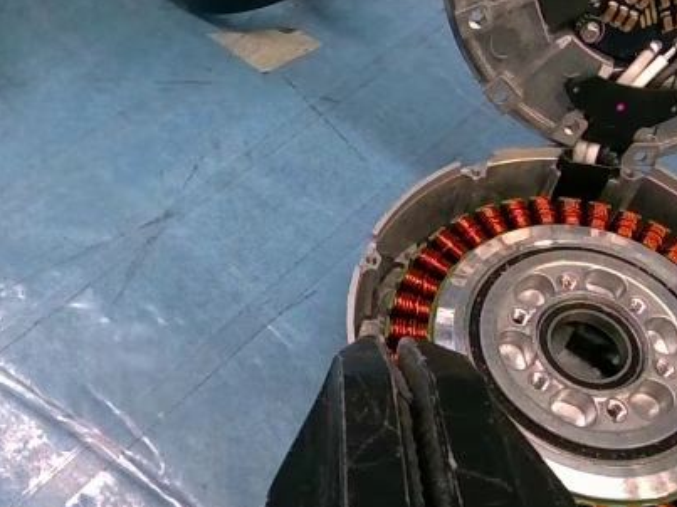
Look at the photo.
From this vantage point, how far off is the motor housing seen at [605, 358]? Answer: 13.4 centimeters
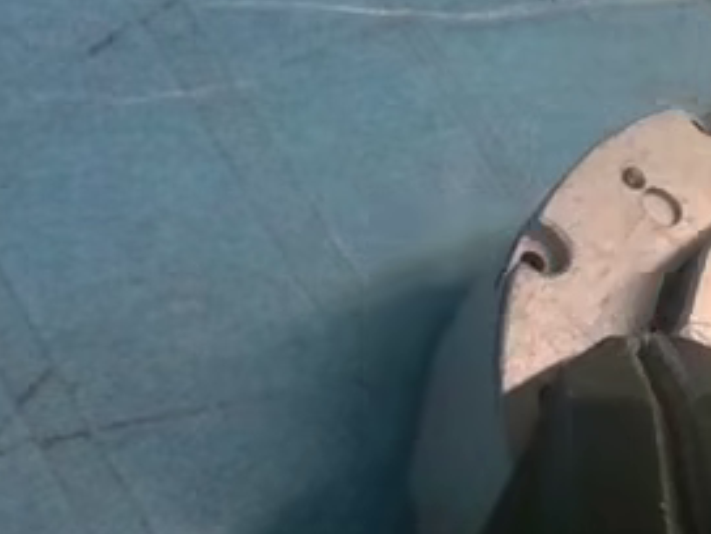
From this vantage point, how far off is the spot at [181, 3]? Answer: 15.4 centimeters
